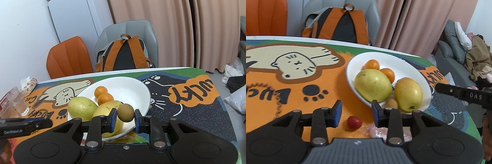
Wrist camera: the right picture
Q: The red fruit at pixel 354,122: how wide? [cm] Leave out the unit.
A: 2.5
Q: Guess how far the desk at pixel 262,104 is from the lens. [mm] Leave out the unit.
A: 196
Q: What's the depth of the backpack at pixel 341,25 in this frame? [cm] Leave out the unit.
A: 64.7
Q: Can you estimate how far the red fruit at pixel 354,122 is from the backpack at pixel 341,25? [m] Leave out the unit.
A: 0.558
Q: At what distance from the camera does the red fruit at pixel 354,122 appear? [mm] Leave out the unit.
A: 200
